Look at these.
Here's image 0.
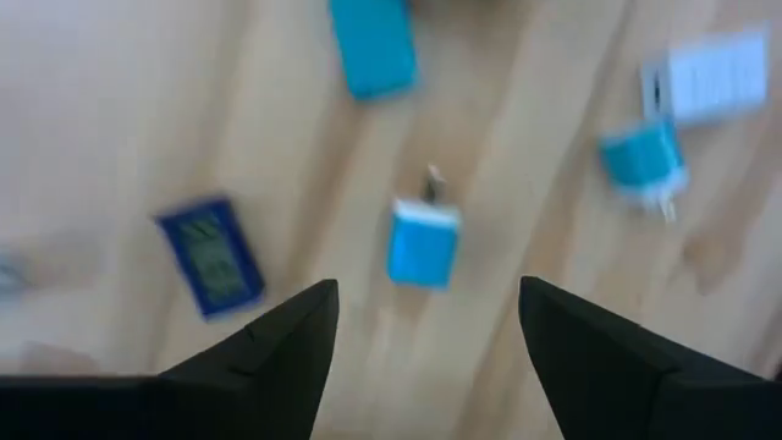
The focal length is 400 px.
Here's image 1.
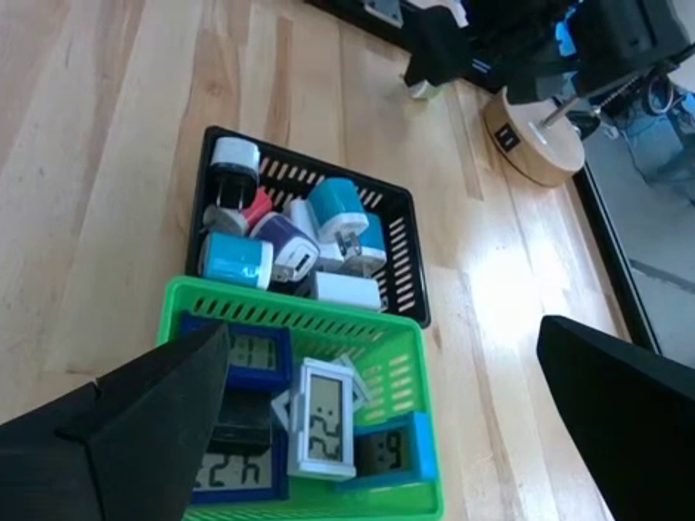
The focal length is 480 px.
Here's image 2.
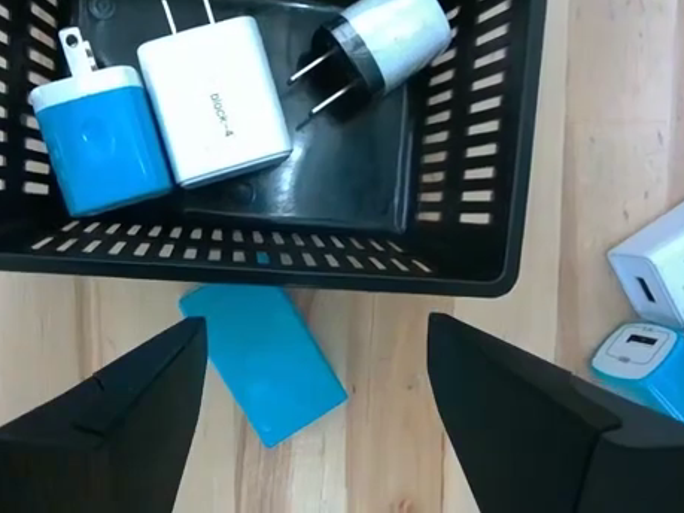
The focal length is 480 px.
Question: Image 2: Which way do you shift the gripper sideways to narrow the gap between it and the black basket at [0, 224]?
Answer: left

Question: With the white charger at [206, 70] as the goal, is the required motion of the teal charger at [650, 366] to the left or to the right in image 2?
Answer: left

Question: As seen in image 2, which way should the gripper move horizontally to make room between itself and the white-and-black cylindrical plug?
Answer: left

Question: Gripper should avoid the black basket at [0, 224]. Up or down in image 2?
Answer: down

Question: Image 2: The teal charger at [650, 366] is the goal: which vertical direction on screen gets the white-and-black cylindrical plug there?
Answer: down

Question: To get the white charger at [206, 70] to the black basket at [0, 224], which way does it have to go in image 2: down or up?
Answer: down

